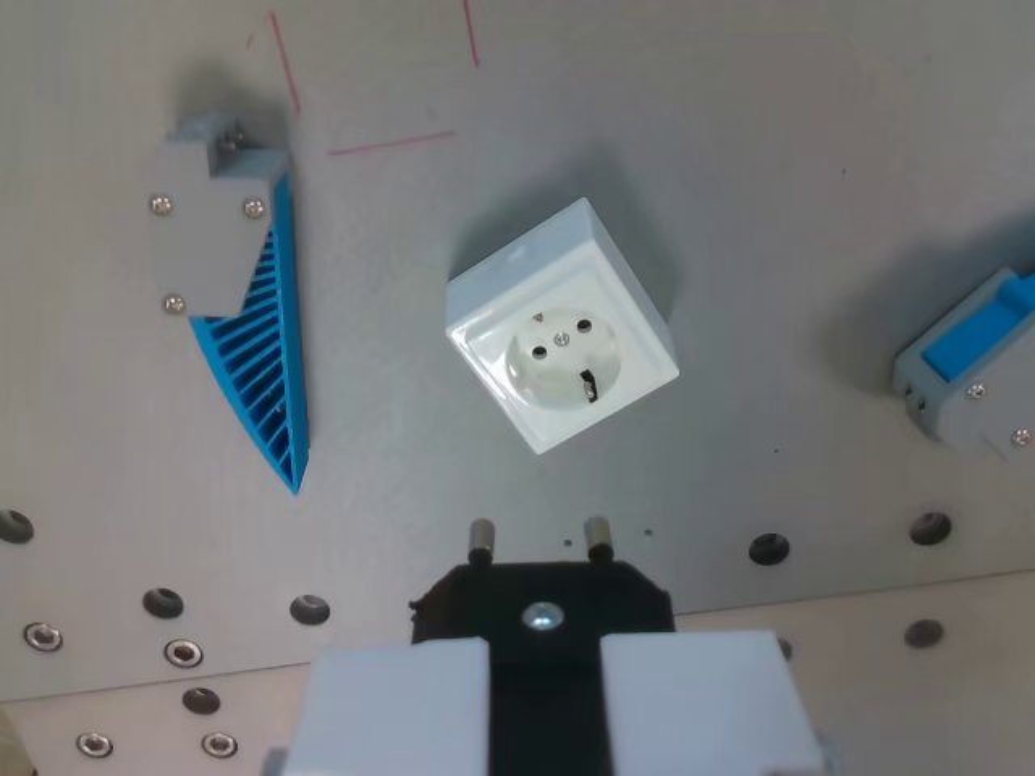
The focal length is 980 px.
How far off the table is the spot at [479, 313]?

46 mm

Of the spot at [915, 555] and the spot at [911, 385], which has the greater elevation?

The spot at [911, 385]

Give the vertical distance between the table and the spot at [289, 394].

30 mm

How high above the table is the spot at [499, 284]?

34 mm

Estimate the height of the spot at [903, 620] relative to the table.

0 mm

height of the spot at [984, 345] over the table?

28 mm

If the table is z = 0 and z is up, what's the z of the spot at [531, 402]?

48 mm

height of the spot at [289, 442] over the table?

20 mm

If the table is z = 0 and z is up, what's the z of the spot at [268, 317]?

27 mm

